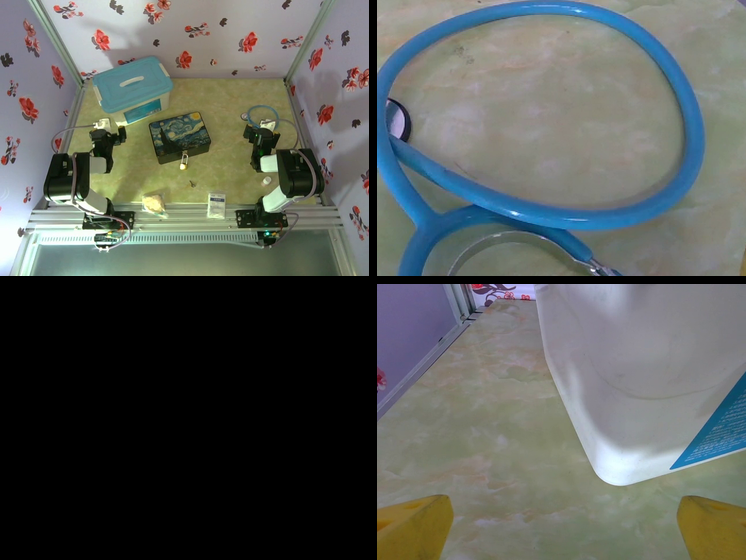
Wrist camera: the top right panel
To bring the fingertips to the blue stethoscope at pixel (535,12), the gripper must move 0.3 cm to the right, 1.3 cm up and 19.4 cm forward.
